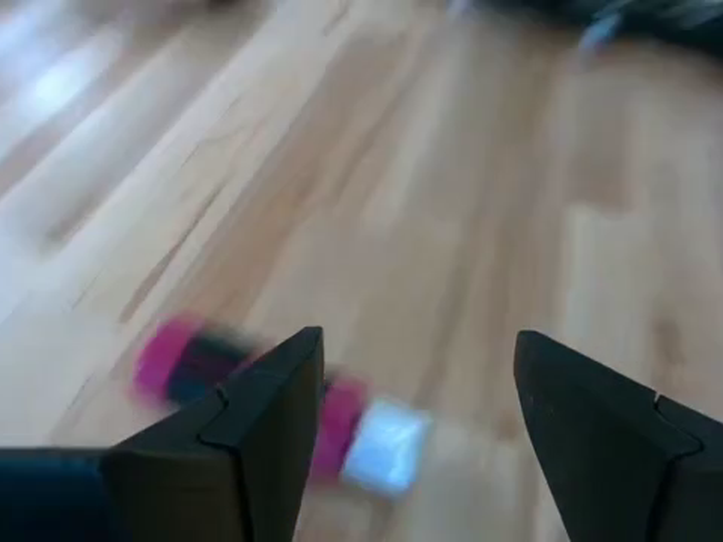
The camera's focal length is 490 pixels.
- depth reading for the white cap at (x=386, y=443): 16.8 centimeters
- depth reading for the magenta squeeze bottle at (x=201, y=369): 17.4 centimeters
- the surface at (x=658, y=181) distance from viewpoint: 28.7 centimeters
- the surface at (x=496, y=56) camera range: 34.6 centimeters
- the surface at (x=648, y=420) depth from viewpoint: 6.4 centimeters
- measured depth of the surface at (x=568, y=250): 24.9 centimeters
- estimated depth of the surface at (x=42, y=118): 26.7 centimeters
